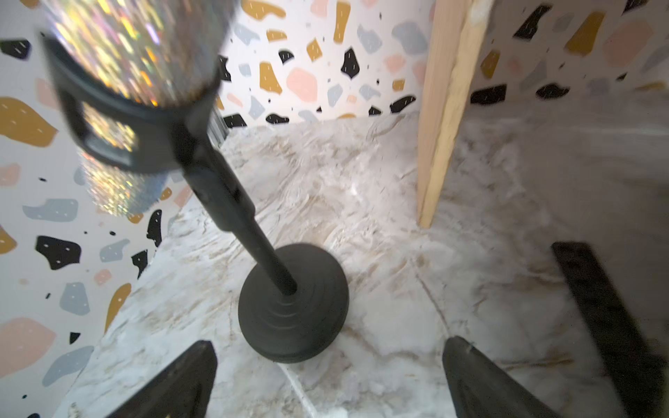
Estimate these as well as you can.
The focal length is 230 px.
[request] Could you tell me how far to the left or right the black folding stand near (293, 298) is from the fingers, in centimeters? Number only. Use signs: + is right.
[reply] -3.5
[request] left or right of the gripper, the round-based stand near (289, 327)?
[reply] left
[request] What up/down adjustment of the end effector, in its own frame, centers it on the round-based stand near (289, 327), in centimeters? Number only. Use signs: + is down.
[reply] 8.7
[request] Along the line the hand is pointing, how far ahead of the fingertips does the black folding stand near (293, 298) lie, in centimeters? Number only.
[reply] 10.4
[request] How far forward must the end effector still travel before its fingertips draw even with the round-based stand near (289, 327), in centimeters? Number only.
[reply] 8.3
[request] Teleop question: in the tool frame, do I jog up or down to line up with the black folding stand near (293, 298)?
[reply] down
